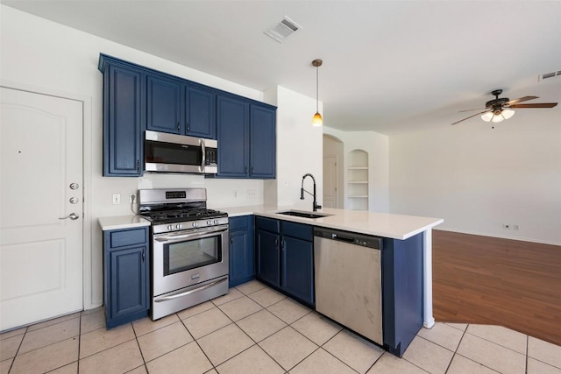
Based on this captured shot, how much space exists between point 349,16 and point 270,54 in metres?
0.94

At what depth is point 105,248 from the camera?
194cm

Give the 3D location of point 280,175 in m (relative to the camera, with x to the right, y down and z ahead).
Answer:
(-0.01, -0.17, 3.54)

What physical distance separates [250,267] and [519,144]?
247 inches

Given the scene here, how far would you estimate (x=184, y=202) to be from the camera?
9.24ft

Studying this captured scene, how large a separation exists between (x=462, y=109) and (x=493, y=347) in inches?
171

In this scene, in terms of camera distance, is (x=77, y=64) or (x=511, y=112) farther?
(x=511, y=112)

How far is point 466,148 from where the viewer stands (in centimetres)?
572

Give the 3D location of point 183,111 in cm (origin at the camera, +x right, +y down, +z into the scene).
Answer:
(-110, -85, 262)

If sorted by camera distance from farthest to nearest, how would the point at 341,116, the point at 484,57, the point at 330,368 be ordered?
the point at 341,116 → the point at 484,57 → the point at 330,368

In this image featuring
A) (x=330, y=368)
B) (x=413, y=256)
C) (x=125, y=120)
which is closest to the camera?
(x=330, y=368)

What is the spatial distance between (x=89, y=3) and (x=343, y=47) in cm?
233

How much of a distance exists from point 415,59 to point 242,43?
203 cm

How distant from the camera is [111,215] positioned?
242 cm

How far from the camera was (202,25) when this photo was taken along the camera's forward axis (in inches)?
85.4

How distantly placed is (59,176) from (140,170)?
70cm

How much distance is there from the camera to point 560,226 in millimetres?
4645

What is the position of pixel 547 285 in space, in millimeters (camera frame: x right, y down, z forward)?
(3369, 1239, 2920)

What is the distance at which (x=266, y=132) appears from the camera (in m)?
3.41

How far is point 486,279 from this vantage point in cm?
307

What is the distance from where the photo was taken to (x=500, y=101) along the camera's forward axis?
143 inches

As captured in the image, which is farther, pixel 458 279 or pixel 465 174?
pixel 465 174

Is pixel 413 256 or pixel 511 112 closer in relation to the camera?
pixel 413 256
